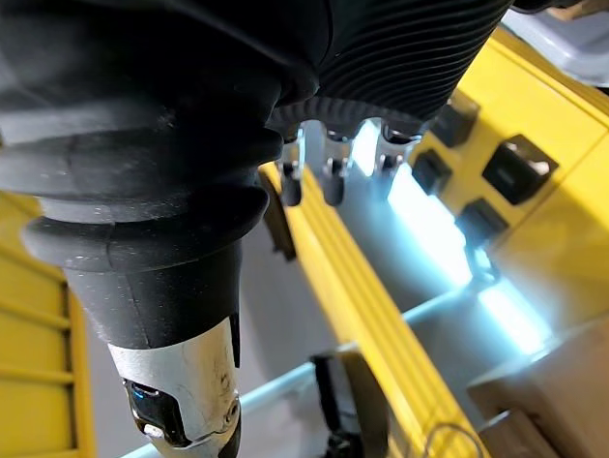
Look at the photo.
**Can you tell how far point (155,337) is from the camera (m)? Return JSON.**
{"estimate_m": 0.073}

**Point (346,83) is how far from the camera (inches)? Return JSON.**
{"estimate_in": 3.3}

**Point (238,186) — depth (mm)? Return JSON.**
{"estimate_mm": 65}

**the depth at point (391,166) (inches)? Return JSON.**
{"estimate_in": 6.9}

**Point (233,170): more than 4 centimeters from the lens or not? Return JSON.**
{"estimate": true}

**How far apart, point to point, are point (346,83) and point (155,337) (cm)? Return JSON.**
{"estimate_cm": 8.5}

